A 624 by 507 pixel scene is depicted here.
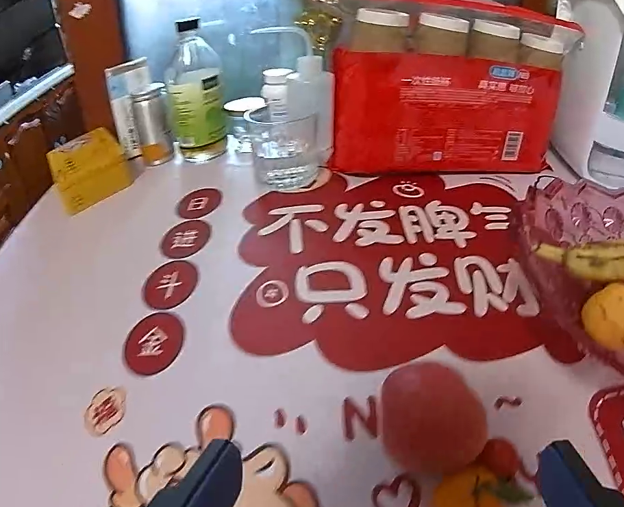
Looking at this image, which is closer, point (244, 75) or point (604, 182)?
point (604, 182)

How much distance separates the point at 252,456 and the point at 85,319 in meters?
0.21

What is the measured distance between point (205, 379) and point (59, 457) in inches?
5.20

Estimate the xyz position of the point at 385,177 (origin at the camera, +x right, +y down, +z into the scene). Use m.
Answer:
(0.086, -0.093, 0.501)

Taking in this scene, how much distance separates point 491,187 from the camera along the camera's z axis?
0.48 meters

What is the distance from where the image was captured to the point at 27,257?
44.1 cm

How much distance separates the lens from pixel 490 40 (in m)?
0.41

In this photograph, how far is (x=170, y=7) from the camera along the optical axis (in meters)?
0.55

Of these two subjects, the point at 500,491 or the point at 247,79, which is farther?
the point at 247,79

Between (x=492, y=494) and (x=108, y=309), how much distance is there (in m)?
0.34

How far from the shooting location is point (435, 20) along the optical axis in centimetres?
39.6

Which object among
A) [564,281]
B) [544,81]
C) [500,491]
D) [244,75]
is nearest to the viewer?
[500,491]

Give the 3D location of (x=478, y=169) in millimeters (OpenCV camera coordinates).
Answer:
(204, -112, 496)

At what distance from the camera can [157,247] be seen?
1.381 ft

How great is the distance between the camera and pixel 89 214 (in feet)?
1.62

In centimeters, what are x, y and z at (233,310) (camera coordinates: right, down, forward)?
(-6.5, 4.5, 34.2)

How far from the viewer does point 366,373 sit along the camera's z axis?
28.4 centimetres

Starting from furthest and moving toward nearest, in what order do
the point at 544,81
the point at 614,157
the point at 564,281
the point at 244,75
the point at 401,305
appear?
the point at 244,75 > the point at 614,157 > the point at 544,81 > the point at 401,305 > the point at 564,281

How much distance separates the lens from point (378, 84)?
0.42 meters

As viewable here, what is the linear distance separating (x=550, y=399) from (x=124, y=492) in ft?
1.00

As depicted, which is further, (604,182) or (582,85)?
(604,182)

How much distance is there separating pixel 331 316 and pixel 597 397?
218mm

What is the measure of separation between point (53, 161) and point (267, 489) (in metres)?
0.57
